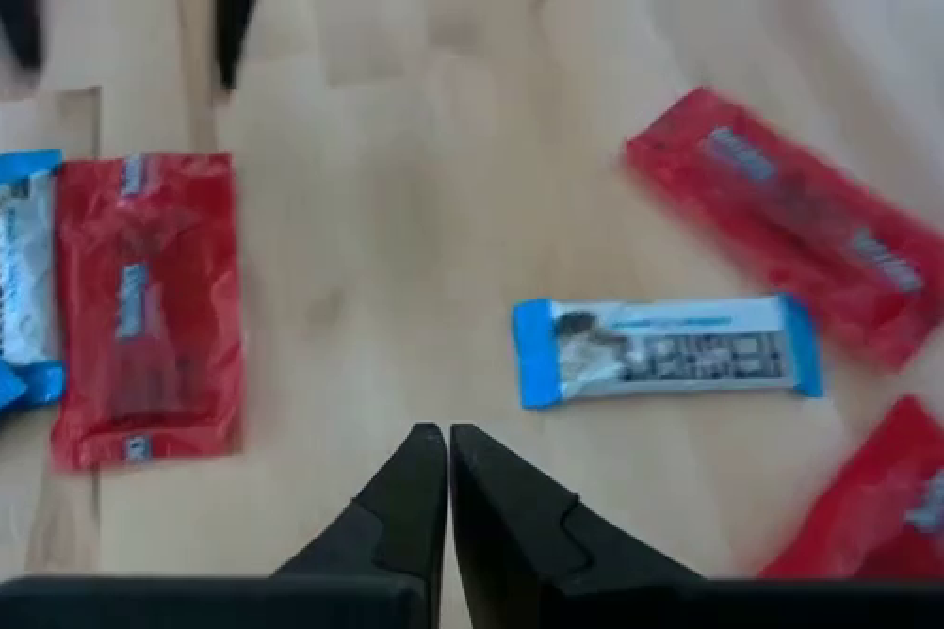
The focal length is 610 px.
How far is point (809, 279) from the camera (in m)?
0.19
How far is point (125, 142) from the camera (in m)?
0.23
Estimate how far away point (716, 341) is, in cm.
18.1
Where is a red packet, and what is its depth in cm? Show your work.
Location: (878, 277)
Edge pixels: (648, 129), (942, 321)
Size in pixels = sqrt((942 - 648)**2 + (321 - 129)**2) = 351 px
Physical size ~ 11.0 cm
Depth = focal length * physical size / size in pixels = 610 * 11.0 / 351 = 19.1 cm
